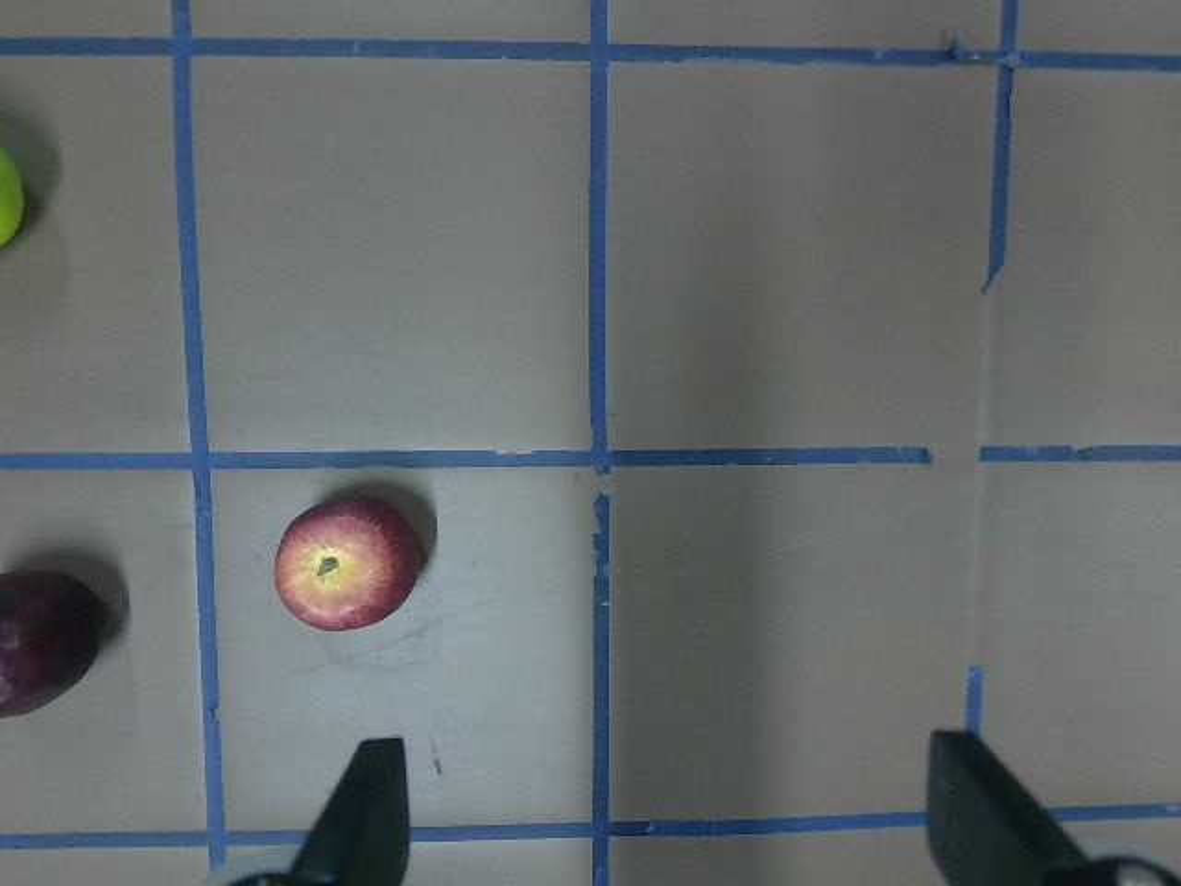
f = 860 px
would the red apple at <351, 552> be more than 10 centimetres across
Answer yes or no. Answer: no
